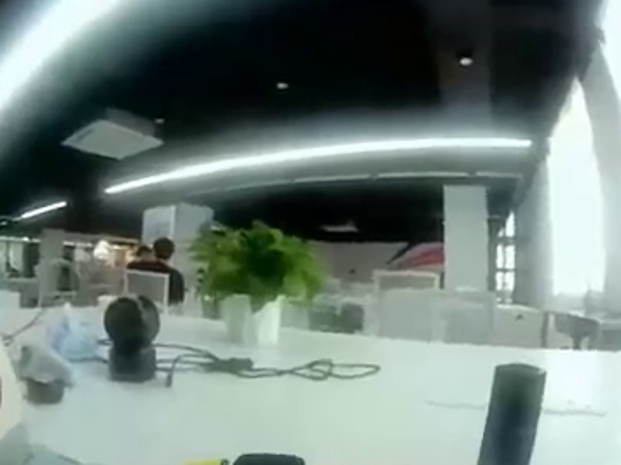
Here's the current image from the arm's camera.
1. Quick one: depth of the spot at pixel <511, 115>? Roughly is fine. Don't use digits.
Ten feet
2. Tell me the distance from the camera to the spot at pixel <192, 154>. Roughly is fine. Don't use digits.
Fourteen feet
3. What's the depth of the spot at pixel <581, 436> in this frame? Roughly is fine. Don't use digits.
One foot
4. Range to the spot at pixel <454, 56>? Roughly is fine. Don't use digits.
Eight feet
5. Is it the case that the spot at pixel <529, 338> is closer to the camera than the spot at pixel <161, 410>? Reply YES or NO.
NO
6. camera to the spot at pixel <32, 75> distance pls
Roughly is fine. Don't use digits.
Eight feet
